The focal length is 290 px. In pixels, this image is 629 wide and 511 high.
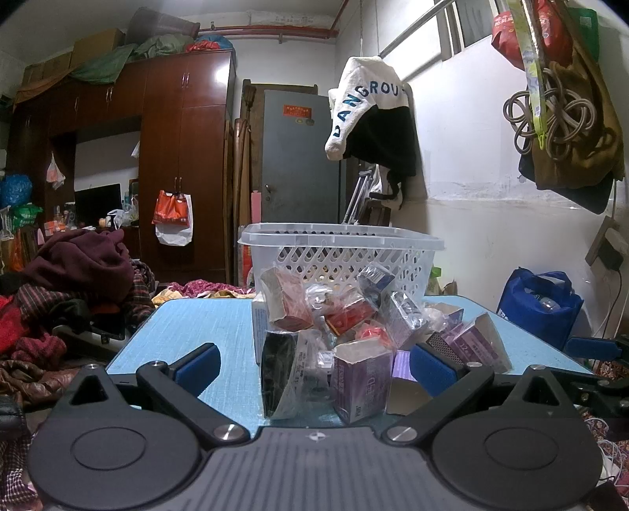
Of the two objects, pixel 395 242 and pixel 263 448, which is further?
pixel 395 242

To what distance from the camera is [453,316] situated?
33.3 cm

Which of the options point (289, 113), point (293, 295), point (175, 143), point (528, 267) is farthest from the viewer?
point (289, 113)

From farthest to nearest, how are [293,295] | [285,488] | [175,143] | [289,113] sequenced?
[289,113], [175,143], [293,295], [285,488]

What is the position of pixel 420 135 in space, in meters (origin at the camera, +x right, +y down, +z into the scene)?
(0.549, -0.747, 1.313)

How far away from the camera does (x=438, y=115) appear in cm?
113.3

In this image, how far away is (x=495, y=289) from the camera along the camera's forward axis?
2.971 feet

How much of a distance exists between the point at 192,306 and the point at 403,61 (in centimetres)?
176.4

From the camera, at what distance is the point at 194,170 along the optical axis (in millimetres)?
2205

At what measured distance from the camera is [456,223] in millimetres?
1119

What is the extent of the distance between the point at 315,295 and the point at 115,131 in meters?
3.15

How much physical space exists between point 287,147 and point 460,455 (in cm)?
289.7

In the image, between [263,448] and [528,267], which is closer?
[263,448]

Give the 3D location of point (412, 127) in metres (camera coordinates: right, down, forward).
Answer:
(0.521, -0.809, 1.345)

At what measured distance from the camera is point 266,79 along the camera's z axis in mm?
2568

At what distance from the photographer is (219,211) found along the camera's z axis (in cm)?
233.9

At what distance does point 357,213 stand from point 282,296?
1843mm

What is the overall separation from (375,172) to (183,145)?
164.6cm

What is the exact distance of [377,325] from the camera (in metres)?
0.30

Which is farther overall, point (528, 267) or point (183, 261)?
point (183, 261)

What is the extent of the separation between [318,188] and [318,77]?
1320mm

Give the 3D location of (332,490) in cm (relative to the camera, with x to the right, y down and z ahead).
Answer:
(0.3, 4.0, 4.5)

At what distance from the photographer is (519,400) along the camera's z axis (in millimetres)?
64
